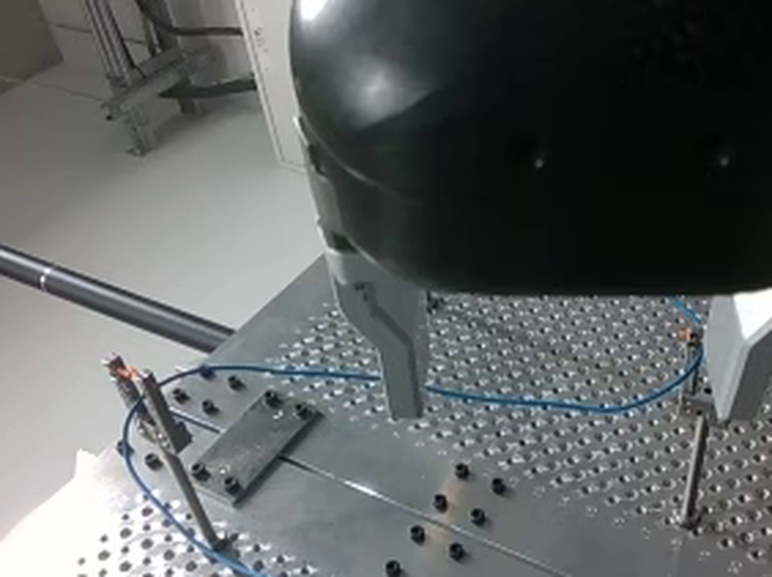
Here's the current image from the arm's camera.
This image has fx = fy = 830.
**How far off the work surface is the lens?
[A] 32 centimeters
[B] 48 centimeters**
[B]

